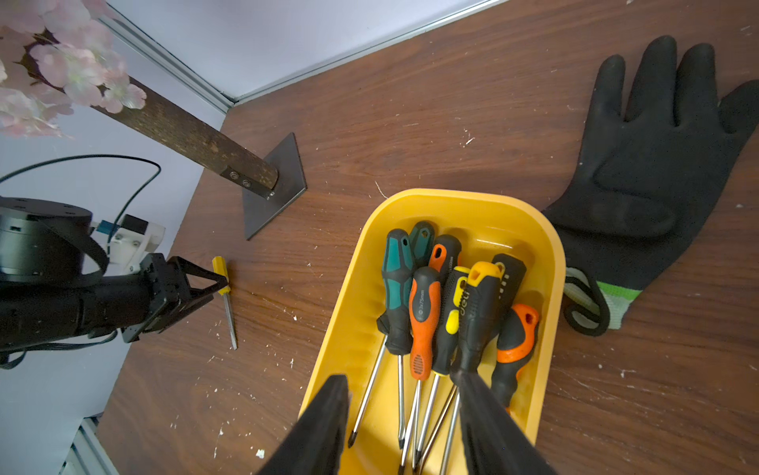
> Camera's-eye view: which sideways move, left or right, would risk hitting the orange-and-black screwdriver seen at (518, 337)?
right
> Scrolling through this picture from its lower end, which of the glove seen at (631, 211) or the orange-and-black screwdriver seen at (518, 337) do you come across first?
the orange-and-black screwdriver
